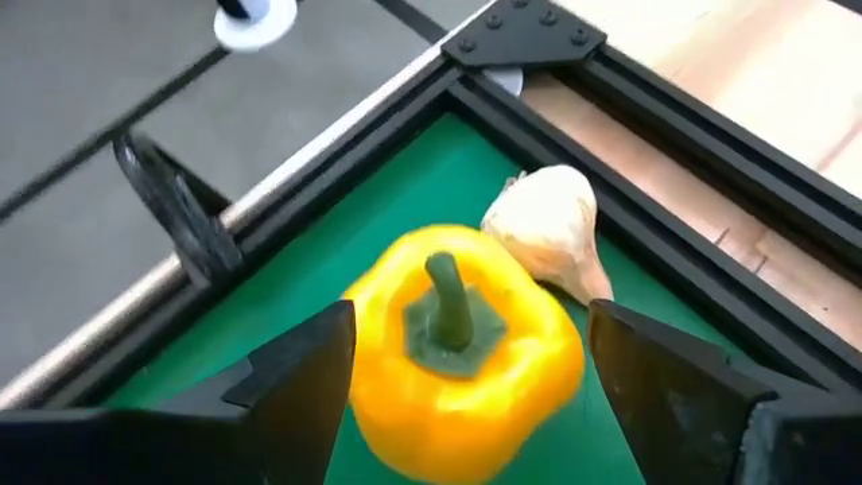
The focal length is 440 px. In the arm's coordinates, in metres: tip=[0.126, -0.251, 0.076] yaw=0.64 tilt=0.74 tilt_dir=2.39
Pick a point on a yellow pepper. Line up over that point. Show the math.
Yellow pepper: pixel (466, 353)
Where the gripper would land: (486, 327)
Offset right in the picture ≈ -0.005 m
Offset up in the picture ≈ -0.007 m
Picture right, in the arm's axes = (cos(yaw), sin(yaw)) = (cos(0.64), sin(0.64)) = (0.802, 0.597)
Picture up, in the arm's axes = (-sin(yaw), cos(yaw)) = (-0.597, 0.802)
Move = offset right · picture right + offset up · picture up = -0.005 · (0.802, 0.597) + (-0.007) · (-0.597, 0.802) = (0.000, -0.009) m
Goal = tip + move = (0.126, -0.251) + (0.000, -0.009) = (0.126, -0.260) m
Distance to move = √(0.000² + (-0.009)²) = 0.009 m
Lined up before the move (within 0.02 m)? 0.009 < 0.02, so yes
